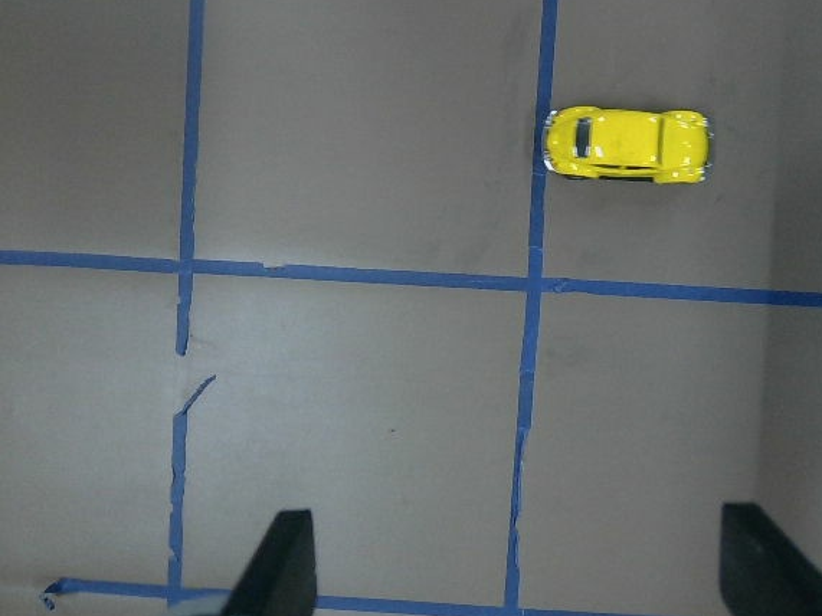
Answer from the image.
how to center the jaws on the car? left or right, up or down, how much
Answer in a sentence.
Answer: Aligning the claw with the car in the tool frame takes 2.8 inches to the right and 4.6 inches up.
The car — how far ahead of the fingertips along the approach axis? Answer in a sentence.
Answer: Projected onto the approach axis, the distance from the fingertips to the car comes to 11.7 inches.
